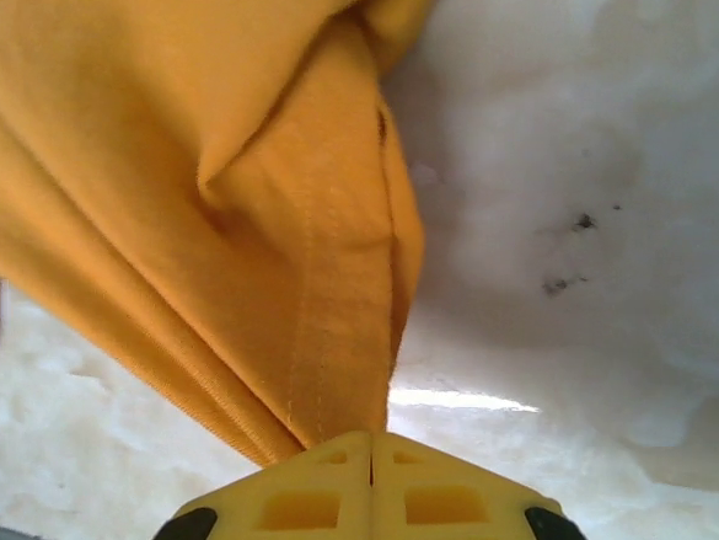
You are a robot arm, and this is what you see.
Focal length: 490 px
Quick one: pixel (679, 440) or pixel (203, 436), which is farther out from the camera?
a: pixel (203, 436)
b: pixel (679, 440)
a
Quick one: pixel (167, 418) or the shirt at pixel (220, 196), which is farther out from the camera?
a: pixel (167, 418)
b: the shirt at pixel (220, 196)
a
Compute the norm of the vector from pixel (578, 437) to the shirt at pixel (220, 196).
a: 4.2 inches
b: 2.0 inches
a
What's the z-distance of pixel (193, 137) from the camera?
a: 9.5 inches
b: 18.4 inches
c: 35.7 inches
d: 4.9 inches
d
Pixel (679, 440) and pixel (207, 188): distance?
a: 7.7 inches
b: 5.0 inches
b
What's the distance to pixel (578, 437) from the camera position?
a: 22.8 inches
b: 7.8 inches
c: 13.4 inches
d: 4.6 inches
d
Give me the range from the camera to pixel (317, 214).
a: 6.9 inches
b: 4.7 inches
b
How far away does pixel (207, 188) sit from the point where this was shot?
a: 0.8 inches
b: 4.9 inches
c: 1.5 inches
d: 2.7 inches
b
